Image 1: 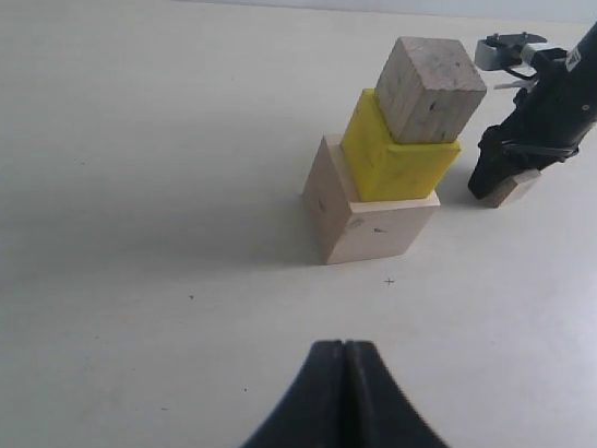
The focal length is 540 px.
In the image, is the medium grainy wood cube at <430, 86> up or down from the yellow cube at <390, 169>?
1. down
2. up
2
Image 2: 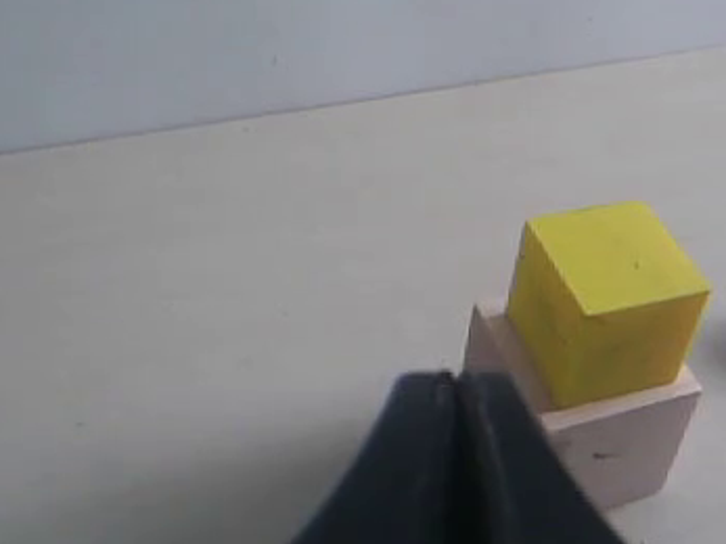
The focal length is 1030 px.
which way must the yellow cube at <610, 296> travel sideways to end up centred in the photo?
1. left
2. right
1
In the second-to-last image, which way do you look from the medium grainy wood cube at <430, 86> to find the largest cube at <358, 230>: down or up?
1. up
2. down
2
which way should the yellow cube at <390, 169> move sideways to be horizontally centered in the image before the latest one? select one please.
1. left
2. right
1
